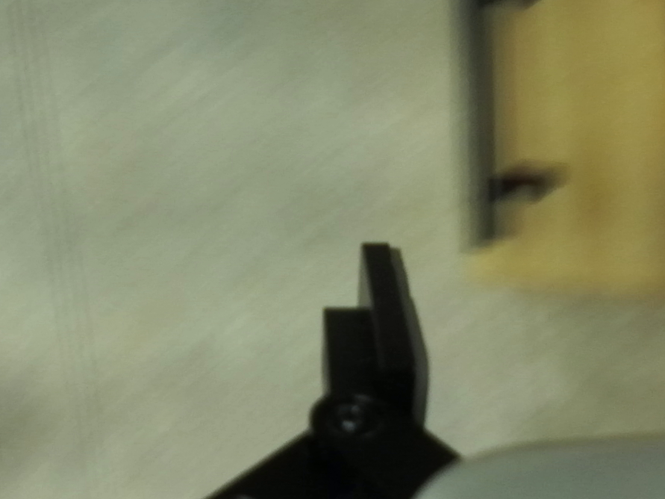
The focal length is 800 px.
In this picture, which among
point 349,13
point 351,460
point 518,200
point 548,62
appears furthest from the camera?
point 349,13

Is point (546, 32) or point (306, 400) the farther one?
point (306, 400)

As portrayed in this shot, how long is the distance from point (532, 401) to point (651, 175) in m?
0.176

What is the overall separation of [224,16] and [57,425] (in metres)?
0.194

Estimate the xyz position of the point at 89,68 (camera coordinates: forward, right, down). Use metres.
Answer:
(0.338, -0.105, -0.078)

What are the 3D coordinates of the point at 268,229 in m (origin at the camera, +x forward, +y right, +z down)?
(0.358, -0.029, -0.009)

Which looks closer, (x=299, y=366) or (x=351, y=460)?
(x=351, y=460)

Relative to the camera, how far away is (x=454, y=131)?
0.384 m

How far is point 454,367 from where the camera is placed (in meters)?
0.383

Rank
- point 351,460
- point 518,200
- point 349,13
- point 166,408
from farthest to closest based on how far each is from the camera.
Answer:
point 349,13 → point 166,408 → point 518,200 → point 351,460

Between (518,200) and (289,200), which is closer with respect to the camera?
(518,200)

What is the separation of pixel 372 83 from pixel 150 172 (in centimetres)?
11.1

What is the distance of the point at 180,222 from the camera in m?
0.347

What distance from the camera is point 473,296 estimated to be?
386 mm

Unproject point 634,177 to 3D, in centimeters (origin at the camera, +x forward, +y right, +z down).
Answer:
(25.6, 9.5, -2.3)

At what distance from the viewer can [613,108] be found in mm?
264

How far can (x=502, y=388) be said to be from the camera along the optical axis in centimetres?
39.1

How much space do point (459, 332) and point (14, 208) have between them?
210 mm

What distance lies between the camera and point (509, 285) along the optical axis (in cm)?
39.1

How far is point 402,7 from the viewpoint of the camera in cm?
37.7

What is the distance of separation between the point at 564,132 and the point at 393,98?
10.5 centimetres

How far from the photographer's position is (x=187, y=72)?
349 mm
